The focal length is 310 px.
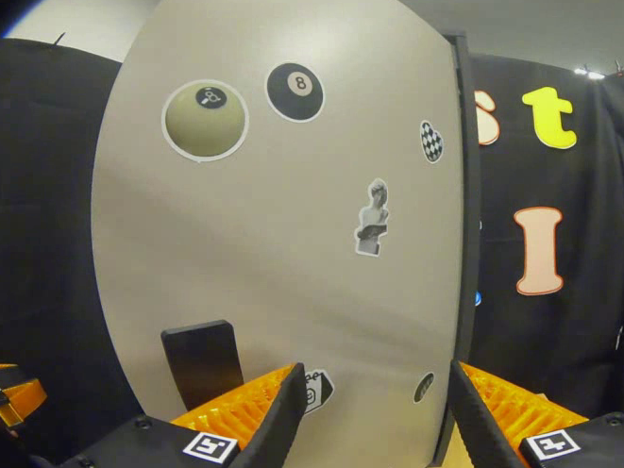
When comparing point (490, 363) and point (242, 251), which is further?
point (490, 363)

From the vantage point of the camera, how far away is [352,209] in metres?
0.21

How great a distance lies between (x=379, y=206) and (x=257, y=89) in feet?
0.44

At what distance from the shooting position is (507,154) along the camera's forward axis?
75.0cm

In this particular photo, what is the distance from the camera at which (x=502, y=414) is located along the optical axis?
0.246ft

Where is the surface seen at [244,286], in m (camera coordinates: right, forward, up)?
(-0.039, 0.163, -0.032)

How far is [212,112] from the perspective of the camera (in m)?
0.15

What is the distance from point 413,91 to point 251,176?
0.20 meters

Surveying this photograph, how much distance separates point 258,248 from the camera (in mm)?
169

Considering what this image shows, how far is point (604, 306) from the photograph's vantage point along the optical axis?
1.857ft

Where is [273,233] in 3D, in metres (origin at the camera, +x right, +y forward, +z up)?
(-0.023, 0.175, 0.000)

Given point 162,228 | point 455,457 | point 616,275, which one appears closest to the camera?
point 162,228

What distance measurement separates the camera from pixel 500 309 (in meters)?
0.73

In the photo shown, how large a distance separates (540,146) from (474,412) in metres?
1.00

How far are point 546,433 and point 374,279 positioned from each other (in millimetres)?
182

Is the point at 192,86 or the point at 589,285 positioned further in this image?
the point at 589,285

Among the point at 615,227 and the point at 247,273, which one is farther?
the point at 615,227

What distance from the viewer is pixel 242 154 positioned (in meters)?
0.16

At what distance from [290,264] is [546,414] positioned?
0.16m

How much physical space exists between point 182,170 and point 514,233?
88.8 centimetres

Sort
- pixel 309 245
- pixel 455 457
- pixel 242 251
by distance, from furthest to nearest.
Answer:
pixel 455 457 > pixel 309 245 > pixel 242 251

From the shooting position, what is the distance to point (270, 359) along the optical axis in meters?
0.17

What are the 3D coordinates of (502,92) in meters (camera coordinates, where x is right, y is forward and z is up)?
(0.602, 0.752, 0.554)
